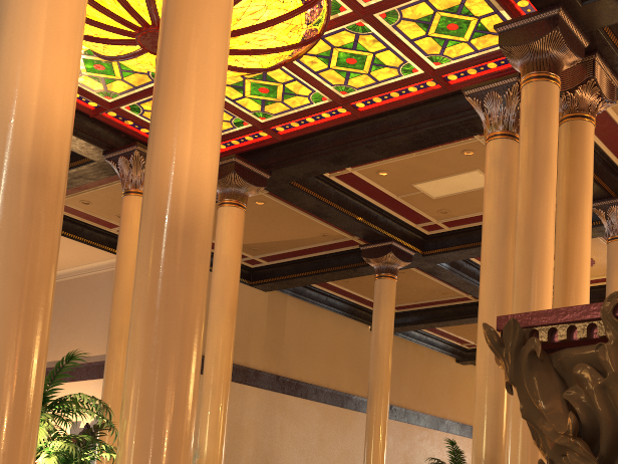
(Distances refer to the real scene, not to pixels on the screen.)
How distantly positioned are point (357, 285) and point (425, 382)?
4884 millimetres

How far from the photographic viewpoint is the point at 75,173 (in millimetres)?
12664

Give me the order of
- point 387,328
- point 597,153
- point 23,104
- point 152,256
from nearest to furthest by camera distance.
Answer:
point 23,104 → point 152,256 → point 597,153 → point 387,328

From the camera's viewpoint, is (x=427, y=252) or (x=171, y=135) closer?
(x=171, y=135)

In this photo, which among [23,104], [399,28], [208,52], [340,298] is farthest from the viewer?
[340,298]

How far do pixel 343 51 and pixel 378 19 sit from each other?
2.31 ft

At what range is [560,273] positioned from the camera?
27.0 ft

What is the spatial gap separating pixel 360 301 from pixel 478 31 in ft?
33.7

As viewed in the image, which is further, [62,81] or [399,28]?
[399,28]

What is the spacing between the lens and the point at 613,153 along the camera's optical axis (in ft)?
36.7

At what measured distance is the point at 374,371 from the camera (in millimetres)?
13599

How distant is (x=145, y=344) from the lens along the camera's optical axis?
4.22m

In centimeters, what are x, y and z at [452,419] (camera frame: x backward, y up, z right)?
(-2201, -475, 374)

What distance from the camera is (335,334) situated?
62.0ft

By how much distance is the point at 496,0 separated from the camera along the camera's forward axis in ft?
27.8

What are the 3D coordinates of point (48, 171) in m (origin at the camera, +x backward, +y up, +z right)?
(-3.89, 0.22, -1.05)

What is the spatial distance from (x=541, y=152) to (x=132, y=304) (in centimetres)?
463

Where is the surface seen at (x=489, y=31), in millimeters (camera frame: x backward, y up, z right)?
(-9035, 1939, 1758)

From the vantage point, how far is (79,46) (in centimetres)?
418

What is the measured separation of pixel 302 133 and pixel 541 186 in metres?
4.30

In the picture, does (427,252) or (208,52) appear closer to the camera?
(208,52)

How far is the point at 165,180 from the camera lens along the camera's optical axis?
4.49 m

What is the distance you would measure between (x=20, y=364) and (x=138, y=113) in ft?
26.8
